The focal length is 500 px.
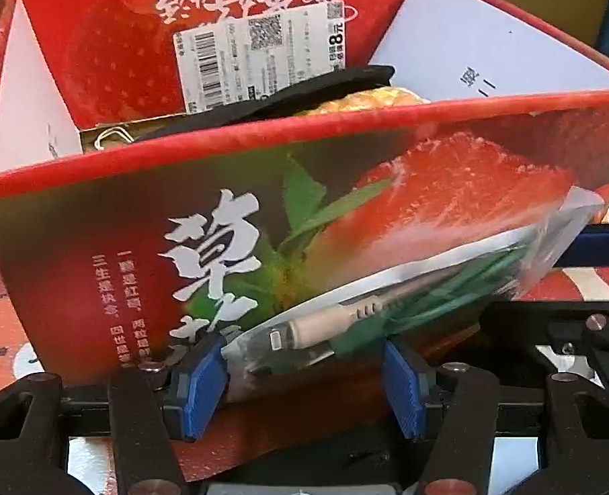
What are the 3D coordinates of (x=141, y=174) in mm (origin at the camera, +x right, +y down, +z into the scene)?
(-37, -16, 108)

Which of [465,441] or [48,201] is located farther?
[48,201]

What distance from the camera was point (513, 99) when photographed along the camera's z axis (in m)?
0.150

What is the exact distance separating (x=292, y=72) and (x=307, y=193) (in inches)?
9.29

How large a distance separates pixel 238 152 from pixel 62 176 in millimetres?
41

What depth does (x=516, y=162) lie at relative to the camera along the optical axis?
0.171 meters

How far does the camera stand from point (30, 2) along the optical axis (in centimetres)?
23.1

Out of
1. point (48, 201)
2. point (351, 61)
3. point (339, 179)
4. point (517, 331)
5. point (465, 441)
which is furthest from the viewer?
point (351, 61)

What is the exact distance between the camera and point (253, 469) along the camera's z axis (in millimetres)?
151

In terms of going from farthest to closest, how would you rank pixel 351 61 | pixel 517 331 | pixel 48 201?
pixel 351 61, pixel 517 331, pixel 48 201

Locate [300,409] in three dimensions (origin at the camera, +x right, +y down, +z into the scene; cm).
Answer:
(-0.1, 6.3, 18.9)

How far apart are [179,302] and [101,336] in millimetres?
26

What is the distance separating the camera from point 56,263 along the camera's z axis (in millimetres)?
112

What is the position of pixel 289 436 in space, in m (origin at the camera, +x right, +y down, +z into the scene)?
(-0.006, 0.071, 0.180)

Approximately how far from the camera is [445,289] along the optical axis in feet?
0.560

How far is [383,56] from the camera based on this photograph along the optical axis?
357 millimetres

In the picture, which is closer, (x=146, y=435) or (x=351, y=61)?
(x=146, y=435)

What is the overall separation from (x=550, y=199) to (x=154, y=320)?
17.1 cm

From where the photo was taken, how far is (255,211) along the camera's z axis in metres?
0.131

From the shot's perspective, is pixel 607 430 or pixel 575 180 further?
pixel 575 180

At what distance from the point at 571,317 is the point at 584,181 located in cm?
8.4

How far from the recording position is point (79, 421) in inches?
3.44

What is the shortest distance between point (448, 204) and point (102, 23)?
0.229 meters
